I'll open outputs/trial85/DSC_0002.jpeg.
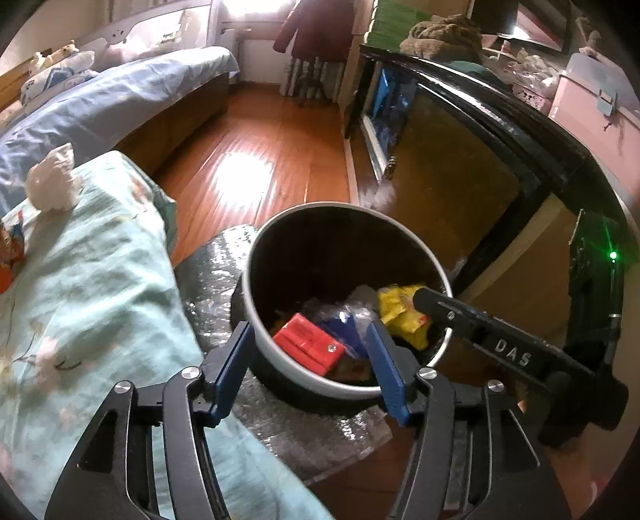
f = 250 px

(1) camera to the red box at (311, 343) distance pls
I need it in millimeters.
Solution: 168 mm
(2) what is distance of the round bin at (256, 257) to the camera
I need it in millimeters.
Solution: 212 mm
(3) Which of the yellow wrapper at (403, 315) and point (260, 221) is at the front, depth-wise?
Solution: the yellow wrapper at (403, 315)
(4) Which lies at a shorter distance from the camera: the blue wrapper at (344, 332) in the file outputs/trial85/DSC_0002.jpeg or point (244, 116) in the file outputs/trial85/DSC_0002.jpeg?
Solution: the blue wrapper at (344, 332) in the file outputs/trial85/DSC_0002.jpeg
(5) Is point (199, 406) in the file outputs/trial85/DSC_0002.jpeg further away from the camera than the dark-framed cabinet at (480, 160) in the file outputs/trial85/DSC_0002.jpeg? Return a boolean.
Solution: false
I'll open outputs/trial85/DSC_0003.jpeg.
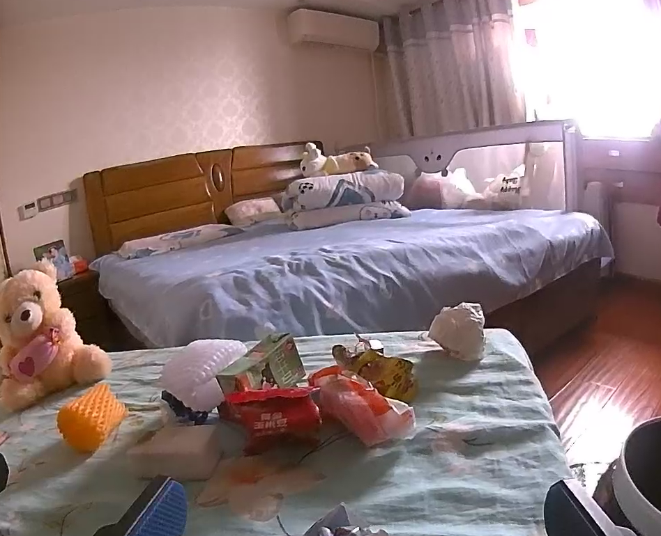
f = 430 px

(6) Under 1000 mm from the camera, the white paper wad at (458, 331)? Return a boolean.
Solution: true
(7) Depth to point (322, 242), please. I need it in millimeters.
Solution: 1506 mm
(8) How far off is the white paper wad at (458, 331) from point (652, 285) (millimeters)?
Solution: 2492 mm
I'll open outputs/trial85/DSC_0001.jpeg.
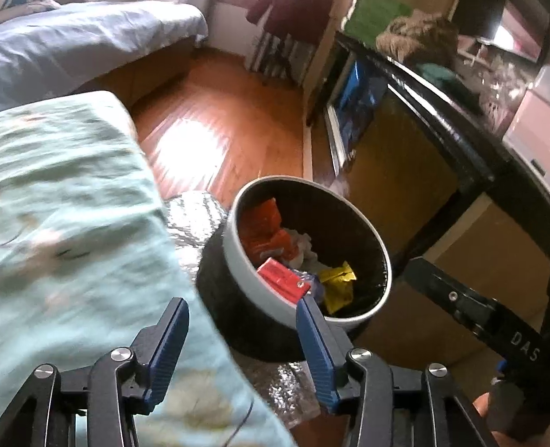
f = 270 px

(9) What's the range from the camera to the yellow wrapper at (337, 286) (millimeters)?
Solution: 328 mm
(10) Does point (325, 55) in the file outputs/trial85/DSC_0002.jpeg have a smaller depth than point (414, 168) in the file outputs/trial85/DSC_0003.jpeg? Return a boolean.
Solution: true
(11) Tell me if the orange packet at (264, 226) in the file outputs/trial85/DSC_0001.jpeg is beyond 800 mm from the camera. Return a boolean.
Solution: false
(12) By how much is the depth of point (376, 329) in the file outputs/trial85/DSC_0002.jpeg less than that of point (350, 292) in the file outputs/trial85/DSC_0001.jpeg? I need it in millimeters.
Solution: 225 mm
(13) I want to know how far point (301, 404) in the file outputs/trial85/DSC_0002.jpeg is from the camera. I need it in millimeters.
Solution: 185 mm
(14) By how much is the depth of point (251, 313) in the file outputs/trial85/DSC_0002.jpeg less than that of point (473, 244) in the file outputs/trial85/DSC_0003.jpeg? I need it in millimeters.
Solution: 978 mm
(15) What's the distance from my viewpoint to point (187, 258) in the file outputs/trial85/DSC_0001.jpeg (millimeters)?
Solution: 479 mm
